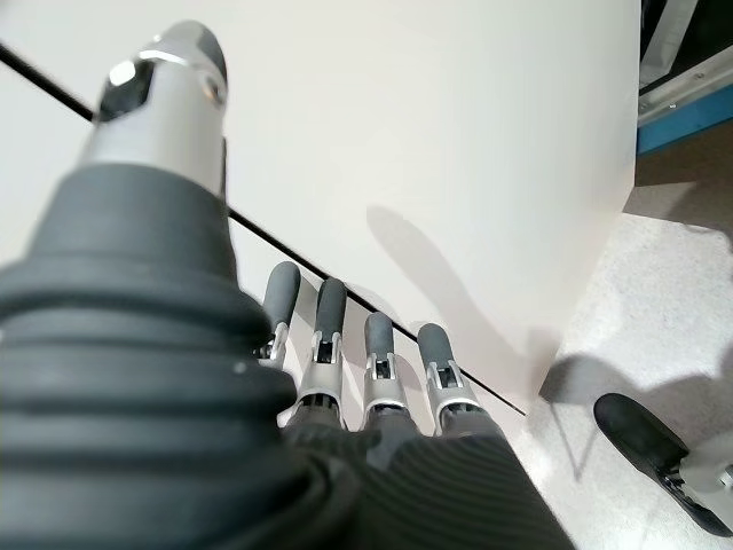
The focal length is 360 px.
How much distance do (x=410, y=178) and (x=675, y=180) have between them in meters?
0.618

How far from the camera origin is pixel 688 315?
508mm

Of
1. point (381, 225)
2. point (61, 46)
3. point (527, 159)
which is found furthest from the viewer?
point (527, 159)

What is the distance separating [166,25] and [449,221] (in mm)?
187

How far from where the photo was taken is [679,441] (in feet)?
1.488

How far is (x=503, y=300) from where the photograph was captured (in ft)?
1.108

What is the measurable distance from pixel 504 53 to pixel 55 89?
232 mm

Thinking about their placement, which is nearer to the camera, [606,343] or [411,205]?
[411,205]

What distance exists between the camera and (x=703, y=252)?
1.742 feet

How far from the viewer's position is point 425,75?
0.186 metres

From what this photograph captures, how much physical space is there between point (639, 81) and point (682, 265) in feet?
0.904

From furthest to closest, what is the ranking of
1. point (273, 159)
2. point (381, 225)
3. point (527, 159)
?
point (527, 159), point (381, 225), point (273, 159)

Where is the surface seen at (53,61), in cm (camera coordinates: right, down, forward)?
(-7.3, -4.9, 9.5)

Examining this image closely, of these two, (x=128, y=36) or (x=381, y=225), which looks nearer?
(x=128, y=36)

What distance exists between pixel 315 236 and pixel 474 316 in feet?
0.651

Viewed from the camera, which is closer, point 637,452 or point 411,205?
point 411,205

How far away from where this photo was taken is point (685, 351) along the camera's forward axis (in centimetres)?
49.4

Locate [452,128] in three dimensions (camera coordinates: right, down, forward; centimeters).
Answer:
(6.5, -7.3, 21.5)

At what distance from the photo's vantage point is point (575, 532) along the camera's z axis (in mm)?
464

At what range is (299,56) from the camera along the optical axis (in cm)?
13.7

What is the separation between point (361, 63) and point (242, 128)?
0.063 metres

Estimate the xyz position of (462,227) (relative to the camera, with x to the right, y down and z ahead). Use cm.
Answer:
(8.4, -1.8, 25.4)

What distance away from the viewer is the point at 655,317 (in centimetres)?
52.4
